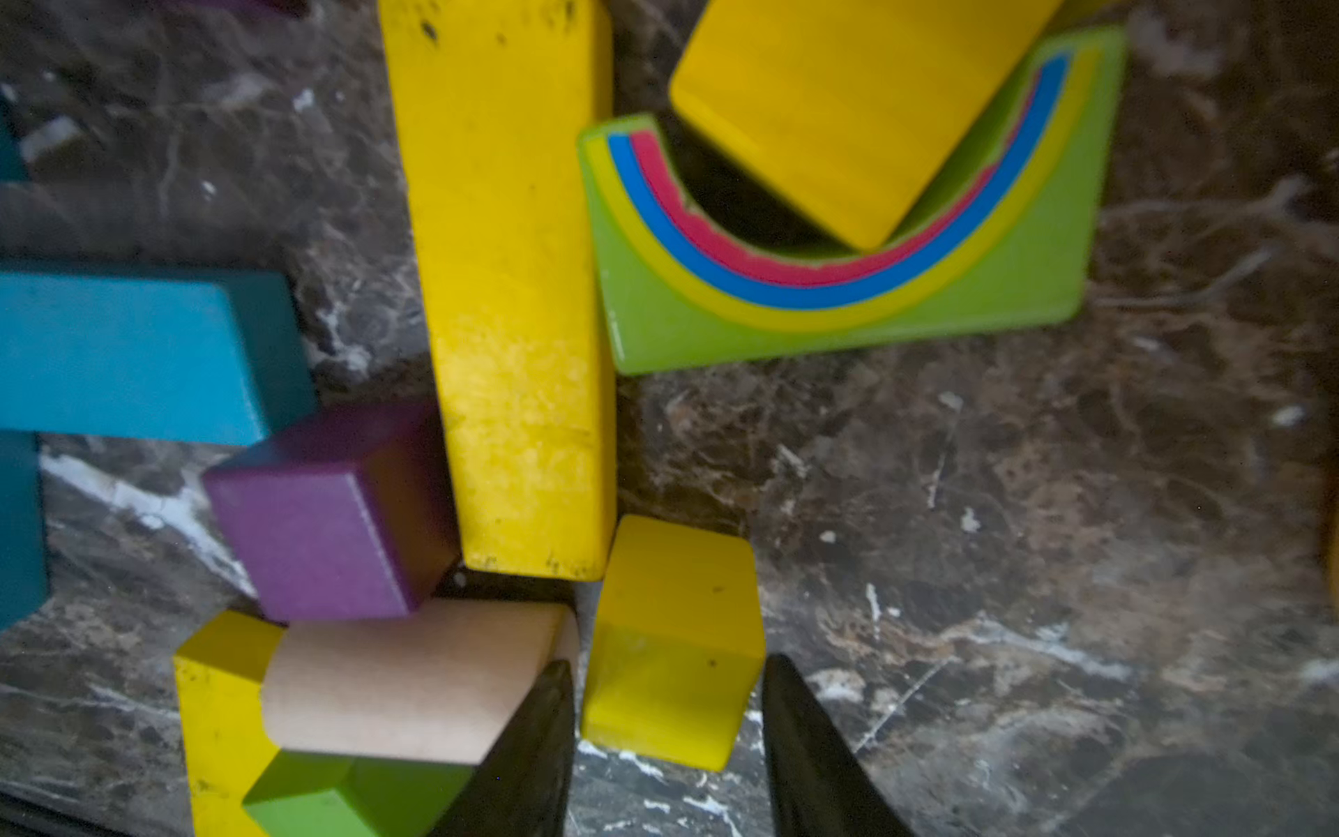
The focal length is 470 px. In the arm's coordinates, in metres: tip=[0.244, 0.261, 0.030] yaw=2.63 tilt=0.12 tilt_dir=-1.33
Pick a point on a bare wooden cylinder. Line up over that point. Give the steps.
Bare wooden cylinder: at (412, 681)
Spot straight below the gripper: (669, 682)
Offset right in the image ≈ -0.051 m
Offset up in the image ≈ 0.000 m
Image right, in the arm's axes = (cos(yaw), sin(yaw)) = (cos(2.63), sin(2.63)) = (-0.872, 0.490)
Image up, in the arm's axes = (-sin(yaw), cos(yaw)) = (-0.490, -0.872)
Move = offset right × image right + offset up × image up = -0.051 × (-0.872, 0.490) + 0.000 × (-0.490, -0.872) = (0.044, -0.025) m
Target = tip + move = (0.244, 0.261) + (0.044, -0.025) = (0.288, 0.236) m
Distance to move = √(0.044² + (-0.025)²) = 0.051 m
Already lined up (within 0.02 m)? 0.051 ≥ 0.02, so no
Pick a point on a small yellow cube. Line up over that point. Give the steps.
Small yellow cube: at (674, 580)
Spot straight below the gripper: (669, 682)
Offset right in the image ≈ 0.001 m
Offset up in the image ≈ 0.020 m
Image right, in the arm's axes = (cos(yaw), sin(yaw)) = (cos(2.63), sin(2.63)) = (-0.872, 0.490)
Image up, in the arm's axes = (-sin(yaw), cos(yaw)) = (-0.490, -0.872)
Move = offset right × image right + offset up × image up = 0.001 × (-0.872, 0.490) + 0.020 × (-0.490, -0.872) = (-0.011, -0.017) m
Target = tip + move = (0.244, 0.261) + (-0.011, -0.017) = (0.233, 0.244) m
Distance to move = √((-0.011)² + (-0.017)²) = 0.02025 m
Already lined up (within 0.02 m)? 0.02025 ≥ 0.02, so no
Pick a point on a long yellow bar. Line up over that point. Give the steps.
Long yellow bar: at (515, 289)
Spot straight below the gripper: (669, 682)
Offset right in the image ≈ -0.025 m
Offset up in the image ≈ 0.072 m
Image right, in the arm's axes = (cos(yaw), sin(yaw)) = (cos(2.63), sin(2.63)) = (-0.872, 0.490)
Image up, in the arm's axes = (-sin(yaw), cos(yaw)) = (-0.490, -0.872)
Move = offset right × image right + offset up × image up = -0.025 × (-0.872, 0.490) + 0.072 × (-0.490, -0.872) = (-0.013, -0.075) m
Target = tip + move = (0.244, 0.261) + (-0.013, -0.075) = (0.231, 0.186) m
Distance to move = √((-0.013)² + (-0.075)²) = 0.076 m
Already lined up (within 0.02 m)? 0.076 ≥ 0.02, so no
